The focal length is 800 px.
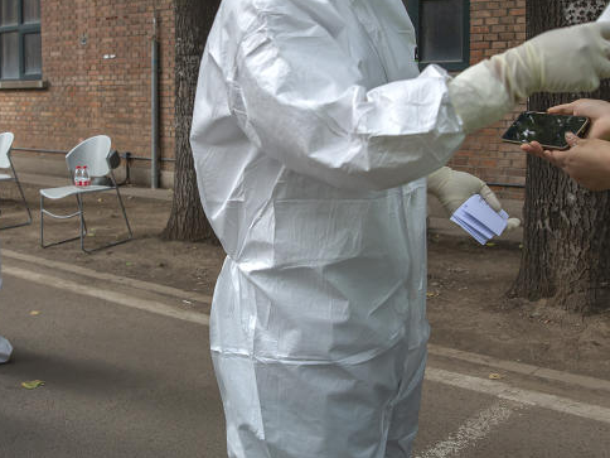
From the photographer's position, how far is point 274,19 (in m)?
1.65

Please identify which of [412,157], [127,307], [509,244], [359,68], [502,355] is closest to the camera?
[412,157]

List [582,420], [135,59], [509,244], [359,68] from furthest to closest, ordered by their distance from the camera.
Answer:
[135,59], [509,244], [582,420], [359,68]

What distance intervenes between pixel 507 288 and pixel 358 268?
4.33 metres

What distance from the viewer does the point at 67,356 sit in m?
4.82

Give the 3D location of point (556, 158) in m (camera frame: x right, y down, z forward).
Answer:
(0.54, -0.15, 1.76)

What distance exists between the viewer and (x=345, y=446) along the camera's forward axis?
1854 millimetres

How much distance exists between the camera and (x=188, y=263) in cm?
700

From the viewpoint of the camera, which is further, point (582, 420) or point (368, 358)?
point (582, 420)

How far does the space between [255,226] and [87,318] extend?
13.3 ft

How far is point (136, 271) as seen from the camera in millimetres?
6816

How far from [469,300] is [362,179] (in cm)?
441

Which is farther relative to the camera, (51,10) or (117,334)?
(51,10)

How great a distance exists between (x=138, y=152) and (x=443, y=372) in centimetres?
766

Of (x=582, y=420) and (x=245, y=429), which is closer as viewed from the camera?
(x=245, y=429)

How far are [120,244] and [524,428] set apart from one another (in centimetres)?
491

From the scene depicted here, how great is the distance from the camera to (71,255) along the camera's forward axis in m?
7.49

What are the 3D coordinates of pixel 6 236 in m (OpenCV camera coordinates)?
(-3.19, 0.08, 8.38)

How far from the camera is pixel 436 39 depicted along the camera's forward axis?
27.7ft

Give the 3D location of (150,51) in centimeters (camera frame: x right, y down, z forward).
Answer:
(-215, -247, 1084)

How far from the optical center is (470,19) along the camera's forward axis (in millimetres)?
7911

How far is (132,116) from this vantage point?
442 inches

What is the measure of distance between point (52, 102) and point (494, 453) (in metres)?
10.5
